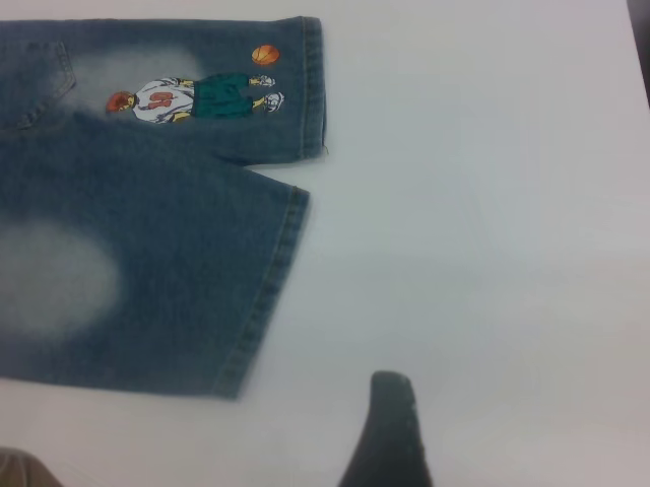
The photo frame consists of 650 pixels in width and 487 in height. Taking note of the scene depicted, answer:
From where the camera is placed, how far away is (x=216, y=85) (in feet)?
2.008

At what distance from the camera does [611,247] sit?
1.558 feet

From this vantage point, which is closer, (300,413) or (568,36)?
(300,413)

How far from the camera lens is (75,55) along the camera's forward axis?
2.173 feet

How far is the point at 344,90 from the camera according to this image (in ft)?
1.948

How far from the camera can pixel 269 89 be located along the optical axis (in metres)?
0.603

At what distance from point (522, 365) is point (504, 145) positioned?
201 millimetres

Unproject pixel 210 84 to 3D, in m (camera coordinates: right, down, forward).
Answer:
(-0.108, -0.163, 0.614)

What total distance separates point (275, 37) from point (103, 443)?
0.425 meters

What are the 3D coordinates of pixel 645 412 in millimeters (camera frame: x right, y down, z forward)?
(214, 108, 409)

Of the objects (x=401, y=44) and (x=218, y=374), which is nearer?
(x=218, y=374)

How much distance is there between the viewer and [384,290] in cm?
47.4

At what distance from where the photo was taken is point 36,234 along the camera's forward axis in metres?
0.539

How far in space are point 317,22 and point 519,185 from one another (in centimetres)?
28.1

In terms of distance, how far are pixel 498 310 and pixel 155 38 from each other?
0.457 metres

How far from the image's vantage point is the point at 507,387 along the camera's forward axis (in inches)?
16.78

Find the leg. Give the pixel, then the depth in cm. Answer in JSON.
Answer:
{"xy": [152, 295], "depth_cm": 49.4}
